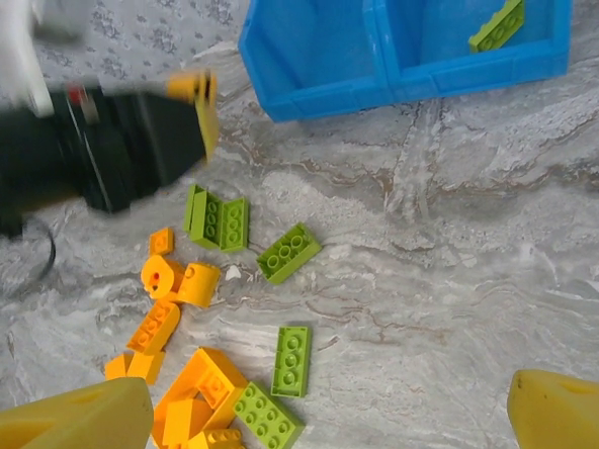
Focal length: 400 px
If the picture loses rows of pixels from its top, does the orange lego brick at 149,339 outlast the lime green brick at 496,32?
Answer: yes
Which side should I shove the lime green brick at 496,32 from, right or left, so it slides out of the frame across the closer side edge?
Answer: left
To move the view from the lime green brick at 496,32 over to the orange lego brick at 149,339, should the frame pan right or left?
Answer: left
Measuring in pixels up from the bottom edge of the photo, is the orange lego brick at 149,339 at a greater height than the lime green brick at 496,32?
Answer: no
